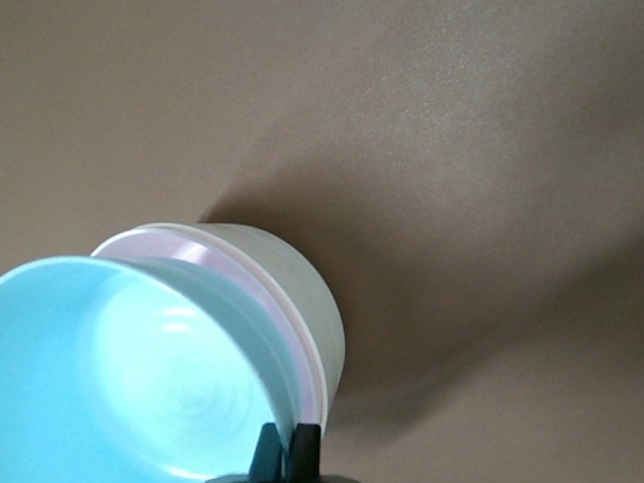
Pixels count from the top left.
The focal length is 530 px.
Find the depth of the spot at pixel (177, 152). [cm] Answer in a sentence.
That's 24.0 cm.
Need depth of the spot at pixel (562, 397) from the camera. [cm] Tell me briefly.
19.2 cm from the camera.
How far does the spot at pixel (493, 428) lie from the point of view of this shot? [cm] Answer in a sentence.
The spot at pixel (493, 428) sits about 20.6 cm away.
